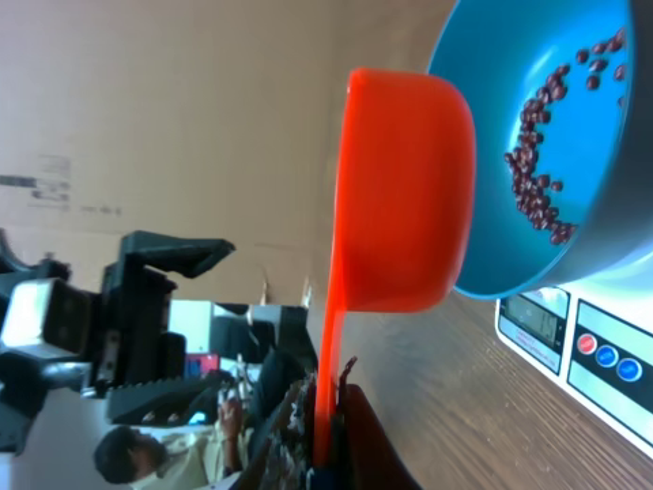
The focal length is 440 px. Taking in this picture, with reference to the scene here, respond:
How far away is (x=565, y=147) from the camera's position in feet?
0.81

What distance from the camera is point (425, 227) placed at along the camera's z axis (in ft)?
0.30

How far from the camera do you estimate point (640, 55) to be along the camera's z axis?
13.4 centimetres

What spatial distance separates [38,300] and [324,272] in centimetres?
68.4

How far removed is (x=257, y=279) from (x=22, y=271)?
0.76 metres

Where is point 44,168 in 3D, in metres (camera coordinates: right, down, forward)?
(-0.552, -0.151, 0.873)

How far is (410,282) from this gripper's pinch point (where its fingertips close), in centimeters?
3.1

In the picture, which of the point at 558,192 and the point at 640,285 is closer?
the point at 640,285

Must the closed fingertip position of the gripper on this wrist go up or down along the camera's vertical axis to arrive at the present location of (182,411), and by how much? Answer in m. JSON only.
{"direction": "down", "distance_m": 0.084}

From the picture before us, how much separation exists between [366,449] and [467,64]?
0.859 feet

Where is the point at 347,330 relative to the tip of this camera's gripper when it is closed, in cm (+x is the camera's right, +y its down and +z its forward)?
(3.5, 11.1, 66.5)

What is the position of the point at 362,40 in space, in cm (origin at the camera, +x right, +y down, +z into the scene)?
(6.7, -37.6, 80.4)

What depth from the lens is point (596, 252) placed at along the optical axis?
17.0 centimetres

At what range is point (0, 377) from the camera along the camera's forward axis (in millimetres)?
357

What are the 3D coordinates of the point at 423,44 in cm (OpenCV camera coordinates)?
(12.1, -24.9, 54.2)

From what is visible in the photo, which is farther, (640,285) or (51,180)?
(51,180)

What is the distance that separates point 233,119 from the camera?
0.93 metres

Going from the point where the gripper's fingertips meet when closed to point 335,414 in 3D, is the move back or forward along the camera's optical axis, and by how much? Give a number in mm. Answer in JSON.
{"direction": "back", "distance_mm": 17}

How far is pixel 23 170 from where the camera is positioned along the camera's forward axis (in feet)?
2.84

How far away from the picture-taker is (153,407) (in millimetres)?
296

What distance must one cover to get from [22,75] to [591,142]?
37.37 inches

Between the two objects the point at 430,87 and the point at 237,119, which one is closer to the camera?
the point at 430,87

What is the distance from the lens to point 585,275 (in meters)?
0.19

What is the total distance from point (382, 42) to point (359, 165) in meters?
0.68

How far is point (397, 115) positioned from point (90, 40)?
929mm

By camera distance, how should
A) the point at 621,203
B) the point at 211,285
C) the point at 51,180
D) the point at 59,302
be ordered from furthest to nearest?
the point at 211,285
the point at 51,180
the point at 59,302
the point at 621,203

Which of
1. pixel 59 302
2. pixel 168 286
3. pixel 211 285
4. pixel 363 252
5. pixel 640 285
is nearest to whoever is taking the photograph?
pixel 363 252
